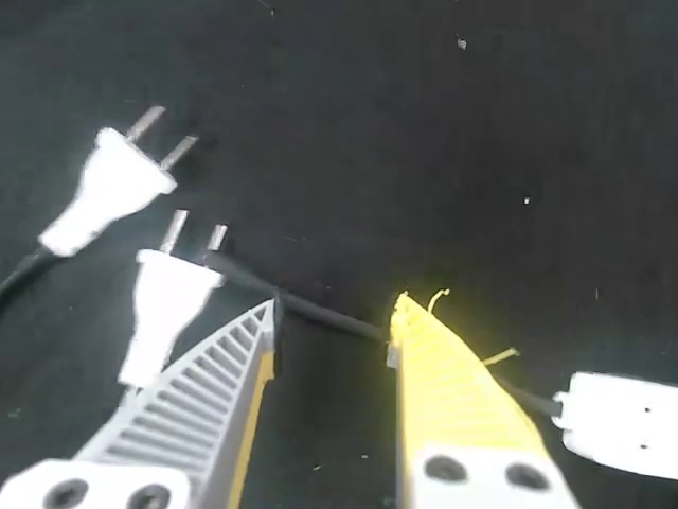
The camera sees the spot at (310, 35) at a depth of 18.3 cm.
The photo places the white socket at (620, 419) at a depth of 15.8 cm.
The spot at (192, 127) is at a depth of 16.7 cm.
